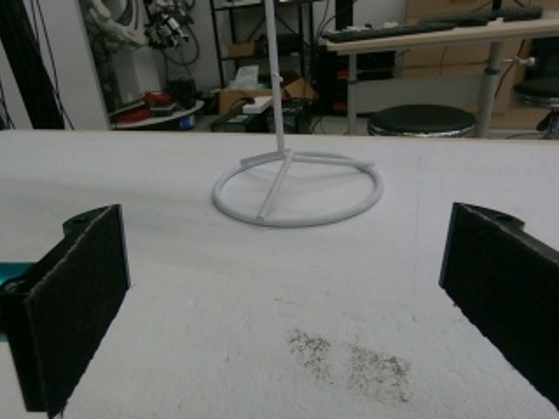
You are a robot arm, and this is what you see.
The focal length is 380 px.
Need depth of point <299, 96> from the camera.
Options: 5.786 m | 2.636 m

2.636 m

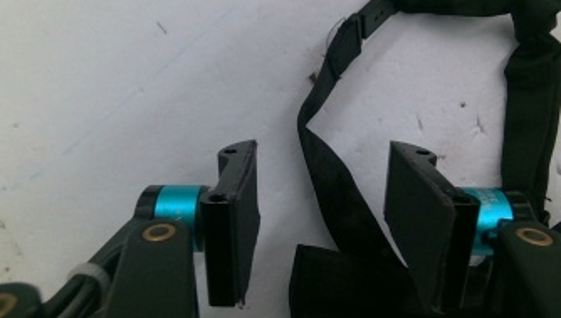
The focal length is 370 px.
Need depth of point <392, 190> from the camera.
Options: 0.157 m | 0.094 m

0.094 m

